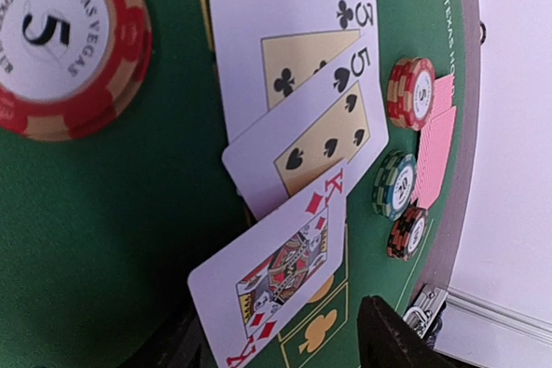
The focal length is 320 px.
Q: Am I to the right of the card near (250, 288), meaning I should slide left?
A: Yes.
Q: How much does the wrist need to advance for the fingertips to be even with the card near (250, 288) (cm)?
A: 0.6cm.
